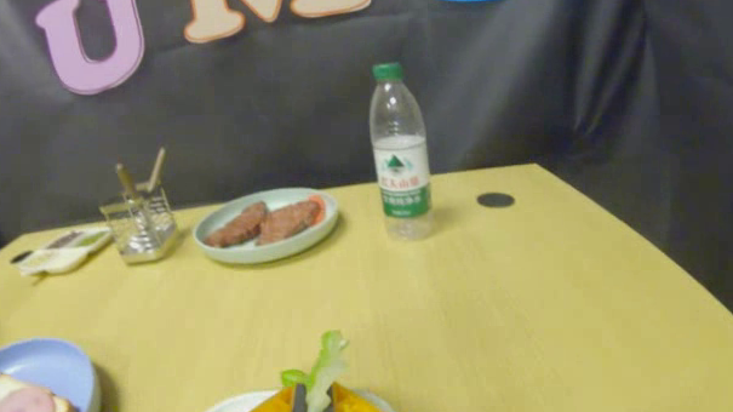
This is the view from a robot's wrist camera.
1. Compare the depth of the point at <307, 230> and the yellow table seen at <542, 330>. Which is farther?
The more distant is the point at <307, 230>.
2. Checking: how far is the blue plate seen at <68, 371> from my camera right now, in centimeters?
Somewhere near 27.2 centimeters.
3. the camera and the point at <487, 149> more than 190 centimeters apart?
No.
4. Check whether the distance from the camera to the small flat dish seen at <64, 250> is below 31 centimeters.
No.
